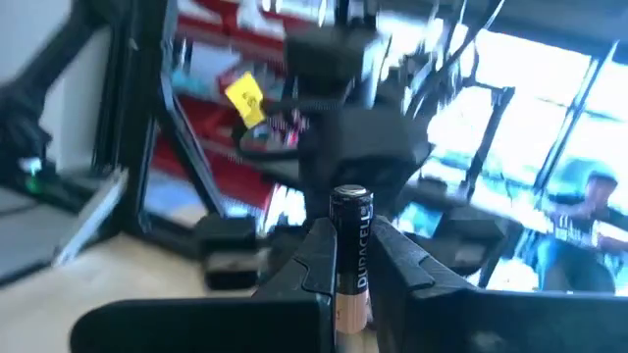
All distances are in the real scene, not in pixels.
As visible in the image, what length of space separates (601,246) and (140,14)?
2597mm

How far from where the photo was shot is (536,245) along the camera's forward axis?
2.145 metres

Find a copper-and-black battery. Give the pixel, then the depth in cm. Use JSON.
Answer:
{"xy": [352, 230], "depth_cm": 9.6}

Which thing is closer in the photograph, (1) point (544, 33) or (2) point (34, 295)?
(2) point (34, 295)

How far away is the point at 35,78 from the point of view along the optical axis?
1.791ft

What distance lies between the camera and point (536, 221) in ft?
7.012

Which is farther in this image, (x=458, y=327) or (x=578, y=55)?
(x=578, y=55)

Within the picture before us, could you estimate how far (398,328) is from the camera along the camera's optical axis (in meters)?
0.062

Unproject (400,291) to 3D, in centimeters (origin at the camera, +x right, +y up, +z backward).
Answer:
(1.6, -2.3, -6.2)

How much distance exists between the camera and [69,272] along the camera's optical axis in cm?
39.9

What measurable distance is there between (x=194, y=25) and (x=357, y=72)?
225.8 centimetres

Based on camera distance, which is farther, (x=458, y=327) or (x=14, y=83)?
(x=14, y=83)

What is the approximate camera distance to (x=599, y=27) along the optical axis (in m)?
2.783

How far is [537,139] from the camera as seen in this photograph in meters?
3.024

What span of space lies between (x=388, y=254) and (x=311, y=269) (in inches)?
0.77

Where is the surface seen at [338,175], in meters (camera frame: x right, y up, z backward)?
(0.010, 0.001, -0.174)

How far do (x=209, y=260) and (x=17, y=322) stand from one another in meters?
0.301

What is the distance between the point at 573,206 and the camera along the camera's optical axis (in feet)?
7.643
